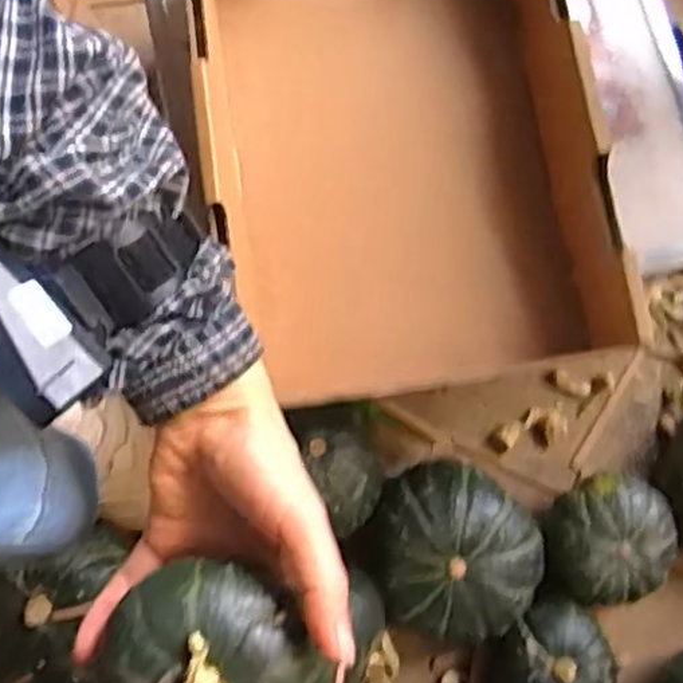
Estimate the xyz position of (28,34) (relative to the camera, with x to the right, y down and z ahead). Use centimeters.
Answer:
(-11.7, -11.5, 29.4)

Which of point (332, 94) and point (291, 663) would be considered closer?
point (291, 663)

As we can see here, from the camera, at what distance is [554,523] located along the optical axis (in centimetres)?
51.5

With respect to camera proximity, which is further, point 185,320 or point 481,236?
point 481,236

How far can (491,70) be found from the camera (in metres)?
0.487

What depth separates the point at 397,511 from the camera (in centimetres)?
49.7

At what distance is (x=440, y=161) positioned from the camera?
493 mm

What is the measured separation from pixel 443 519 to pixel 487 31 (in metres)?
0.305

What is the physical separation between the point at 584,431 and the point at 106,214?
0.371 metres

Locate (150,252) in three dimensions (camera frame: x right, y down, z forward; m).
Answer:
(-0.078, -0.037, 0.331)

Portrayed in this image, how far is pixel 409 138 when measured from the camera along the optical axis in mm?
496

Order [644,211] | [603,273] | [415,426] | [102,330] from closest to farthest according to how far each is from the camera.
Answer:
1. [102,330]
2. [603,273]
3. [644,211]
4. [415,426]

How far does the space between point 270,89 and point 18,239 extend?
232 millimetres

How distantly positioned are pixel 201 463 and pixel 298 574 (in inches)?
2.52

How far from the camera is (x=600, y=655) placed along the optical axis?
495 millimetres

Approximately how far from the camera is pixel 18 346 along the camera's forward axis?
309mm

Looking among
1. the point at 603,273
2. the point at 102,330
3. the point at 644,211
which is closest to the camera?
the point at 102,330

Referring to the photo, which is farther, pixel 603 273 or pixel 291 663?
pixel 603 273

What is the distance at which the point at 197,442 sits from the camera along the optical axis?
0.351 metres

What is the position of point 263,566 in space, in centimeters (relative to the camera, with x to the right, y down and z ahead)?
(-3.3, 9.7, 36.8)

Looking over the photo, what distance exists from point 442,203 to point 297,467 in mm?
215

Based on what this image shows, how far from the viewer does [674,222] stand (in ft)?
1.580

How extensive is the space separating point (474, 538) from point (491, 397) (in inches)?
4.09
